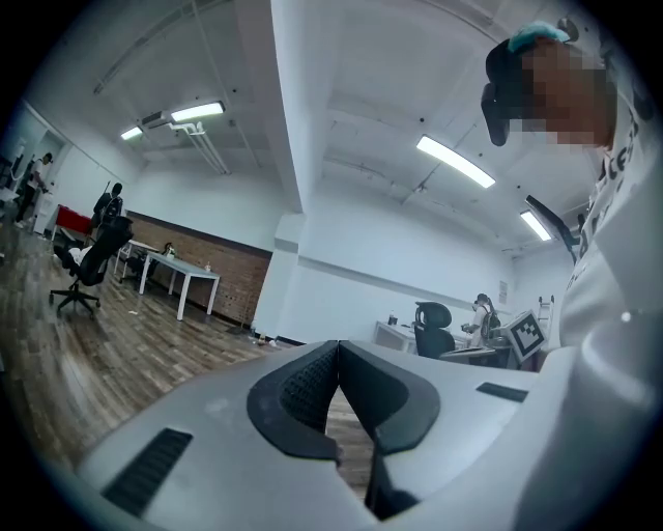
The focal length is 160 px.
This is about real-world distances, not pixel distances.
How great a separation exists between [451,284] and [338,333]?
2.42m

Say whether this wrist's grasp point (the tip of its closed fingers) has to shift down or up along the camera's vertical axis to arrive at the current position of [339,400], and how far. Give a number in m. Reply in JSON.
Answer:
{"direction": "down", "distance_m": 1.287}

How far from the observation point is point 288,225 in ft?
7.89

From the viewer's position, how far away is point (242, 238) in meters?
2.55

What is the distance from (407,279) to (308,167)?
7.948 feet

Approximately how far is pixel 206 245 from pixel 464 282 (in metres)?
5.31

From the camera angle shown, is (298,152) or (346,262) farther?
(346,262)

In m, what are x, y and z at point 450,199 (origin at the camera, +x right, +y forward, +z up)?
(2.289, 2.577, 1.294)

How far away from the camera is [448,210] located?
267.8 cm

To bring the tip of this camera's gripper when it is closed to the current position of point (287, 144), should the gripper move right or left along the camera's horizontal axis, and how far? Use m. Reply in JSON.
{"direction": "left", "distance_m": 0.438}

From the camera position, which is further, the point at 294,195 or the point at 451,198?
the point at 451,198

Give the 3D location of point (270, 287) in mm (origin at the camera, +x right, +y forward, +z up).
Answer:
(-1022, 2369, -372)

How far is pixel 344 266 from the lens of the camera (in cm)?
259.8

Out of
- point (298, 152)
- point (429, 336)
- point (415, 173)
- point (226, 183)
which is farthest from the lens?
point (226, 183)

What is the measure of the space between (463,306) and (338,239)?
3.00m

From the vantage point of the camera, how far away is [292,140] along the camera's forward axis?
1.18m

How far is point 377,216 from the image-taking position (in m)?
2.80

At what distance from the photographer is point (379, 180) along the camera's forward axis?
2599 millimetres

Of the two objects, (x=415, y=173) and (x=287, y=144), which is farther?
(x=415, y=173)

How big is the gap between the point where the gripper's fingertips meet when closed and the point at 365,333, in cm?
274.1

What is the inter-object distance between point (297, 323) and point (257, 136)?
3.32m

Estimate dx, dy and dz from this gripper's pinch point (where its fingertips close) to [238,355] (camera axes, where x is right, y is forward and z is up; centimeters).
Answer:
(-114.7, 141.7, -102.1)

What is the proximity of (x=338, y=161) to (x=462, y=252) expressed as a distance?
3161 millimetres

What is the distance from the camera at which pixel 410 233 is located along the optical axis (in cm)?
280.6

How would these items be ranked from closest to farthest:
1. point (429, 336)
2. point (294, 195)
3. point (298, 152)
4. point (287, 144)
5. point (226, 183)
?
point (429, 336)
point (287, 144)
point (298, 152)
point (294, 195)
point (226, 183)

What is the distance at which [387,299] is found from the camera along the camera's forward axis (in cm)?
267.4

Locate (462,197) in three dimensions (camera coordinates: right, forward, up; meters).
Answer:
(2.449, 2.384, 1.289)
